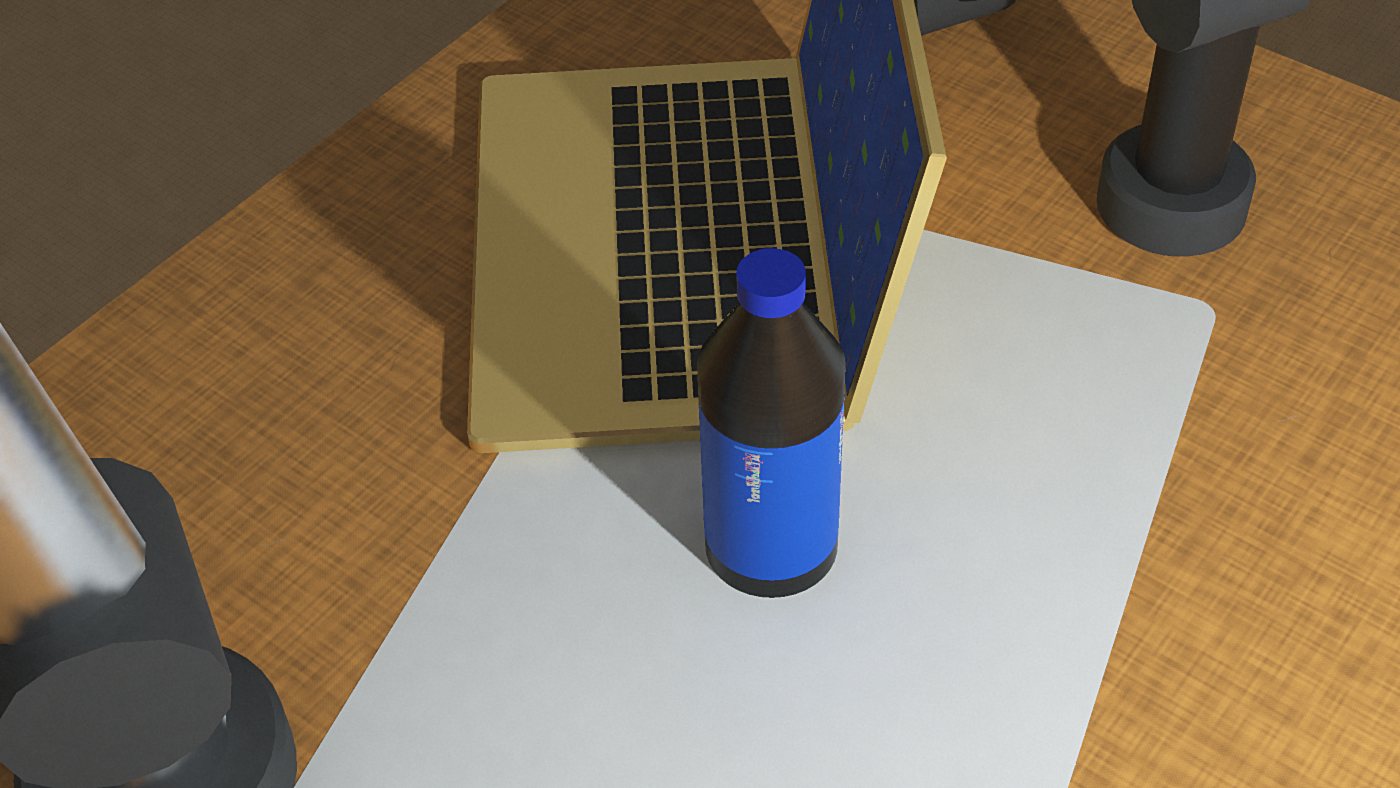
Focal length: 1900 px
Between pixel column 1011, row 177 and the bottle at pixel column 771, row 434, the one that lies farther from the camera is pixel column 1011, row 177.
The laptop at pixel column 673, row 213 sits 1119mm from the camera.
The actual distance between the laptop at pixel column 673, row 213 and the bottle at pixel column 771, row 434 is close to 295mm.
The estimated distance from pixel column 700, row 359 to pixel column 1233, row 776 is 312mm.
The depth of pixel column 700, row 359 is 870mm.
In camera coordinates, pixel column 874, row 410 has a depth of 1030mm.
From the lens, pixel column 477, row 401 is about 1027mm away.
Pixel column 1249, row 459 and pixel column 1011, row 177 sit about 245mm from each other.
